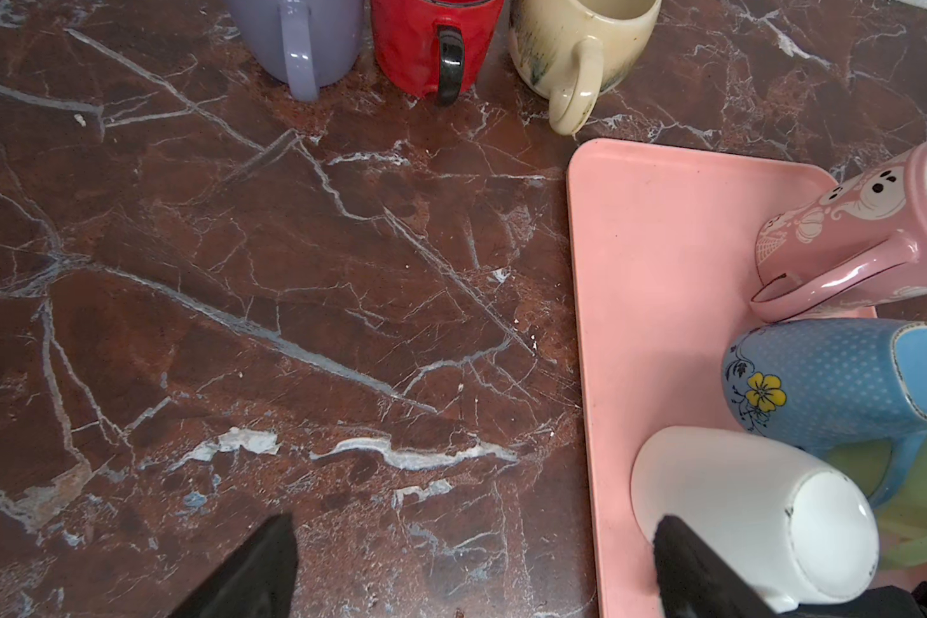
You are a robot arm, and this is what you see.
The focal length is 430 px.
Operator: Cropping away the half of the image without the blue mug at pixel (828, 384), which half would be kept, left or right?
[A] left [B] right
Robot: B
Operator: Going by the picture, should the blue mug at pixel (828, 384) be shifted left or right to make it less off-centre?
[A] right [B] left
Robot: B
